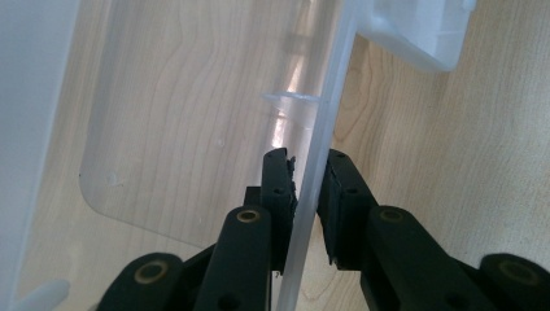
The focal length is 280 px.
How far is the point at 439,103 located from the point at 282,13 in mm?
108

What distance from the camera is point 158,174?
0.197 meters

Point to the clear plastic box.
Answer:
(195, 130)

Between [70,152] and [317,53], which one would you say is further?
[70,152]

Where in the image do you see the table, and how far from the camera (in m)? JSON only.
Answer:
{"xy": [453, 130], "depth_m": 0.155}

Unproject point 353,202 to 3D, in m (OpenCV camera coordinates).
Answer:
(0.022, 0.013, 0.076)

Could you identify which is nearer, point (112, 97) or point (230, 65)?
point (230, 65)

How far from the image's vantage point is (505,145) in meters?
0.149

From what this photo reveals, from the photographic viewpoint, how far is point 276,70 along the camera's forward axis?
7.00 inches

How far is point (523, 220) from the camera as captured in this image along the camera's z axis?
0.146m

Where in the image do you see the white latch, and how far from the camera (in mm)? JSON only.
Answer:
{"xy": [422, 33], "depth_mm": 102}

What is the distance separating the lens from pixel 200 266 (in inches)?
2.60

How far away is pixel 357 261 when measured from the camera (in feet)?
0.259

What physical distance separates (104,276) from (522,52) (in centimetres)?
30.1

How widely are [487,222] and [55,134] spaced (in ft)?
0.985

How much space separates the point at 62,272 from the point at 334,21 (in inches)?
10.58

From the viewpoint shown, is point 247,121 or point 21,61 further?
point 21,61

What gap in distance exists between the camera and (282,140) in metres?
0.177

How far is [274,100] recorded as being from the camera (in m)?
0.178

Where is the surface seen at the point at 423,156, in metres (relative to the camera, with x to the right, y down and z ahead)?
(0.085, 0.001, 0.158)
